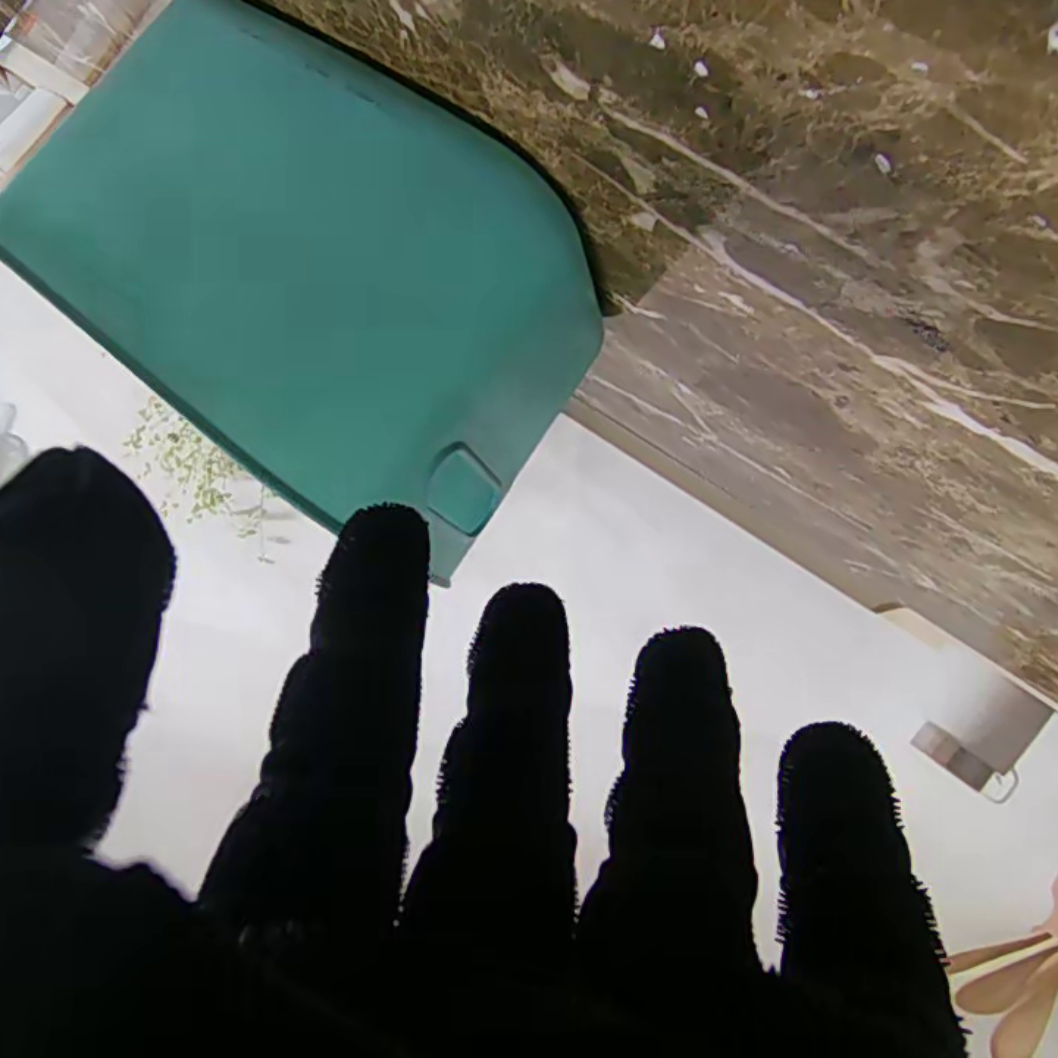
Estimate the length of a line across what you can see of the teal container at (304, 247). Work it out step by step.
Real span ≈ 23.7 cm
Edges: (103, 79), (538, 442)
Span in pixels = √((538 − 103)² + (442 − 79)²) = 567 px
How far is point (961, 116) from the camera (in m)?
0.15
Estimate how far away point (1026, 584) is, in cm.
32.3
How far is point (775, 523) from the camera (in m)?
0.50
